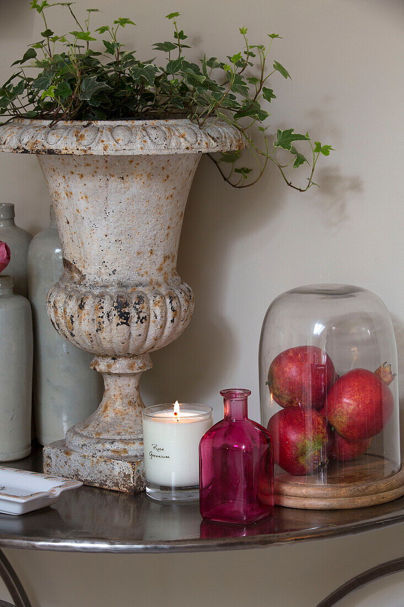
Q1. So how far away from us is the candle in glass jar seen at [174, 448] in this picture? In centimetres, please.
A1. 108.9 centimetres

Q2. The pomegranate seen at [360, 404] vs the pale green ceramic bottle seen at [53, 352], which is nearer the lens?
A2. the pomegranate

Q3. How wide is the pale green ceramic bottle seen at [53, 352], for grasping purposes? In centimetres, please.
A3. 6.9 centimetres

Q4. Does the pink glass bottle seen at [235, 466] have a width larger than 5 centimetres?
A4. yep

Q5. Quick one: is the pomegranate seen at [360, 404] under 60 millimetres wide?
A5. nope

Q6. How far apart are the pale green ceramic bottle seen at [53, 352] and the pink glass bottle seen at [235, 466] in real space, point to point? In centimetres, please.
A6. 34.8 centimetres

